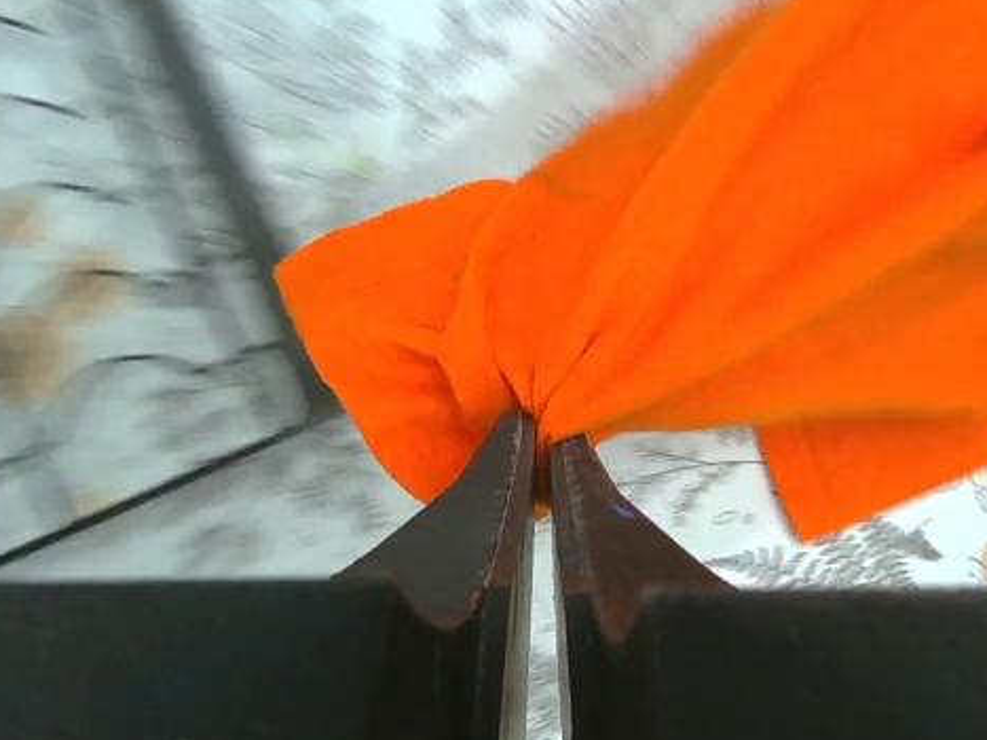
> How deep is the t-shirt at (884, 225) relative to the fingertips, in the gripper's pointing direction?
10.8 cm
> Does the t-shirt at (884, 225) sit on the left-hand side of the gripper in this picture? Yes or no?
no
